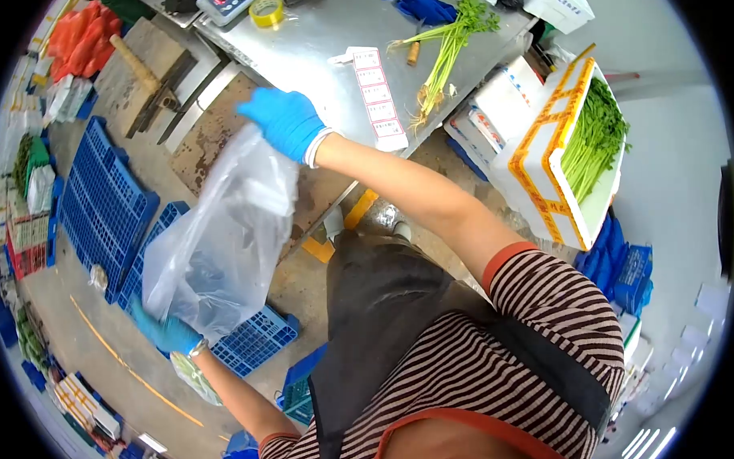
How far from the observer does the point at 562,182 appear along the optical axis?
514 mm

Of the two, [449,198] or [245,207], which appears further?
[245,207]

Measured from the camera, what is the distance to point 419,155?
4.652 ft

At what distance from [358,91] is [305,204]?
16.21 inches

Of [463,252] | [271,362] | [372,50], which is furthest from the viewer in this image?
[271,362]

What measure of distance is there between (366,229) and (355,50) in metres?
1.118

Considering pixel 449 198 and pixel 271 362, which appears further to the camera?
pixel 271 362

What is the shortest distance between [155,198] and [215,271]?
1.163 metres

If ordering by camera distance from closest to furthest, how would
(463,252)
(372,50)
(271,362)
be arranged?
(463,252) < (372,50) < (271,362)

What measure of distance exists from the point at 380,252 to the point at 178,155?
832 mm

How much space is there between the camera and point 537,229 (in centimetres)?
78.5

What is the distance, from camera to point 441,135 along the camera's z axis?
1372 mm

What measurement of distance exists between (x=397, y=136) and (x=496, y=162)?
42.6 centimetres

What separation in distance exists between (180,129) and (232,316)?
81.3 centimetres

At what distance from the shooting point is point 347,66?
0.541 m

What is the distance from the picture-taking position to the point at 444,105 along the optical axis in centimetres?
59.0

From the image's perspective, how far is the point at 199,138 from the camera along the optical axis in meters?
0.711

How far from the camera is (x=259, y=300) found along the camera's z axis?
18.65 inches

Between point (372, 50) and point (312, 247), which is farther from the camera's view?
point (312, 247)

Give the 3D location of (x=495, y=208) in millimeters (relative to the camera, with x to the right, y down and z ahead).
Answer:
(899, -143, 1564)

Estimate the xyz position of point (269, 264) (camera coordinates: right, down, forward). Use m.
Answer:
(-0.204, 0.075, 0.488)

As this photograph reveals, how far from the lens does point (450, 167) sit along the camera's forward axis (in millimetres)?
1461

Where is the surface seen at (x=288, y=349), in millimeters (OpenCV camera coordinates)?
(-525, 821, 1483)
